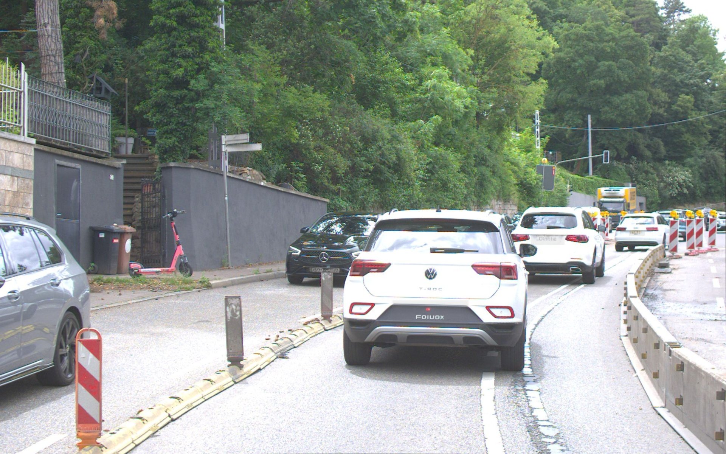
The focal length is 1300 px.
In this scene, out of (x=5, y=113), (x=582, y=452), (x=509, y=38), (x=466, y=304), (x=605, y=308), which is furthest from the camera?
(x=509, y=38)

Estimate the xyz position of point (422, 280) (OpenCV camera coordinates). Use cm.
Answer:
(56, 52, 1163)

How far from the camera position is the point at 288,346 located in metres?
13.8

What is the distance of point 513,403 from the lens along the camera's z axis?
10712 mm

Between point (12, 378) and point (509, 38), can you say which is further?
point (509, 38)

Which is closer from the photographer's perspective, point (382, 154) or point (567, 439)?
point (567, 439)

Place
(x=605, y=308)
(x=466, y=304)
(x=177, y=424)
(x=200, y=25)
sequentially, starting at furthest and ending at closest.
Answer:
(x=200, y=25), (x=605, y=308), (x=466, y=304), (x=177, y=424)

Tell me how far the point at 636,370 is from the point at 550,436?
13.7 feet

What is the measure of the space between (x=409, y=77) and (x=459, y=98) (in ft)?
6.81

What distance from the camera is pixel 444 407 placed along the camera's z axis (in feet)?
34.3

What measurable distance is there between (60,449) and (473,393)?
4.19 meters

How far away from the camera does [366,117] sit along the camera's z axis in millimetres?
40893

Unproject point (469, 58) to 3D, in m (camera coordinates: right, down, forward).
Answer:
(4.88, -7.27, 58.01)

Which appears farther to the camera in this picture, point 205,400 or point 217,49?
point 217,49

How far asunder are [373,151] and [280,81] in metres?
6.52

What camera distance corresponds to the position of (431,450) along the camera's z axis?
854cm

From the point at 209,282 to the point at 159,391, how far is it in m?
12.5

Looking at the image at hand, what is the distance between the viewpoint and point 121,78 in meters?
35.7

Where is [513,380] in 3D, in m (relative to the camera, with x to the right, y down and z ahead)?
(1.44, 1.48, 12.16)

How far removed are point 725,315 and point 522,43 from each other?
2139 inches

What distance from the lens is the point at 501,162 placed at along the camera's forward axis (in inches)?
2534

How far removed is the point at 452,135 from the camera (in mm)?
51071

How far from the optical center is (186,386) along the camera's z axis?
11.2 metres
